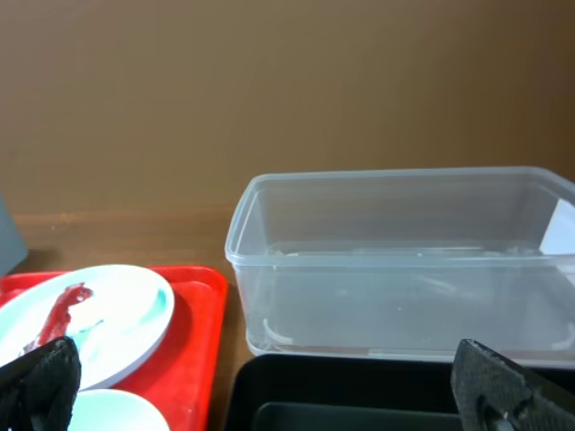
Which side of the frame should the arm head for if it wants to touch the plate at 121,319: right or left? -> Left
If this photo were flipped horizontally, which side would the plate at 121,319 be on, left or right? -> Right
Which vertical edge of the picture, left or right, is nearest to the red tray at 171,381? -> Left
